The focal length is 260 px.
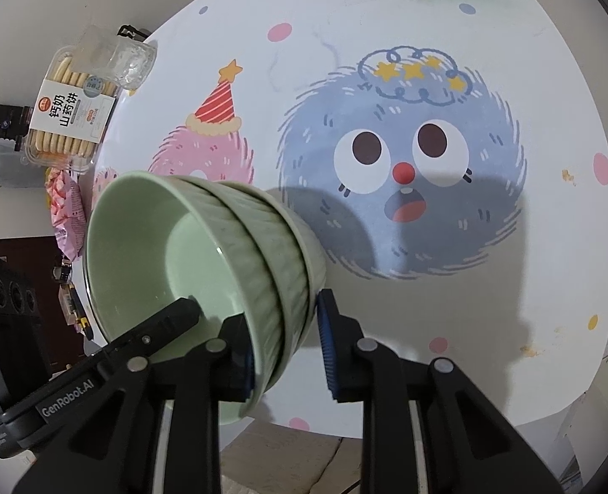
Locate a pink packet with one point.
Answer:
(64, 214)

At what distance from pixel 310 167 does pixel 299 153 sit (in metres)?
0.014

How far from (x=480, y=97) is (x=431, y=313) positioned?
151 mm

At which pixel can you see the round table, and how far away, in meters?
(489, 316), 0.137 meters

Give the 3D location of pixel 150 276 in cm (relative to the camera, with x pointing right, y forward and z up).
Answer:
(-9.2, 13.6, -1.9)

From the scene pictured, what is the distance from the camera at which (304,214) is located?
0.183 meters

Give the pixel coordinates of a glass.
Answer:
[118,59]

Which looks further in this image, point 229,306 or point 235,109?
point 235,109

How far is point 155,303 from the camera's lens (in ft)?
0.457

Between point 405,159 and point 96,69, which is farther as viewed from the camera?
point 96,69

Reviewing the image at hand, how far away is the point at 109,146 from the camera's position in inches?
11.80

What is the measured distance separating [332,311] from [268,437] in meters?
0.336

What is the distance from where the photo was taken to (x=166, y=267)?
143mm

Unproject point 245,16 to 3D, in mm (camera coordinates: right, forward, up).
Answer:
(-57, 185, 241)

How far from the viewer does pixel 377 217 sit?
0.163 m

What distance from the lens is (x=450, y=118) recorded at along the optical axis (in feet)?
0.443

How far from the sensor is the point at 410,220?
155 mm

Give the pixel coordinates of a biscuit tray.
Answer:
[68, 113]

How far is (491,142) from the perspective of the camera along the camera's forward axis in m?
0.126

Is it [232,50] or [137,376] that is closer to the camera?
[137,376]

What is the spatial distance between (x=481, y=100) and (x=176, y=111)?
28.7 centimetres
